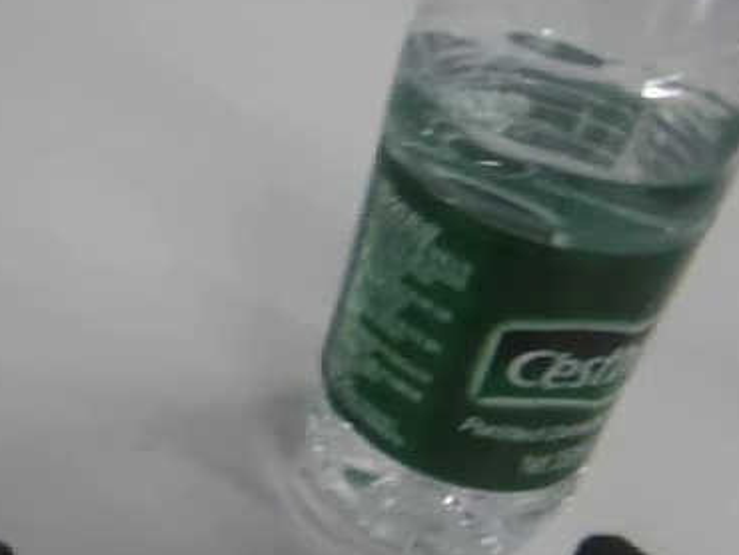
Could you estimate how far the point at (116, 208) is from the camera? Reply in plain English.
From the lens, the point at (116, 208) is about 25.9 centimeters away.
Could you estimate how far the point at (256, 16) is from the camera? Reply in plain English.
From the lens, the point at (256, 16) is about 40.0 centimeters away.
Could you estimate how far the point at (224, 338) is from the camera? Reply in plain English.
From the lens, the point at (224, 338) is about 22.5 centimeters away.
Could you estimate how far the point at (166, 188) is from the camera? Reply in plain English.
From the lens, the point at (166, 188) is about 27.4 centimeters away.
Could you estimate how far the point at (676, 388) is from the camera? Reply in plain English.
From the lens, the point at (676, 388) is about 24.3 centimeters away.
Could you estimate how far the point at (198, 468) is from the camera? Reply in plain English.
From the lens, the point at (198, 468) is about 18.8 centimeters away.
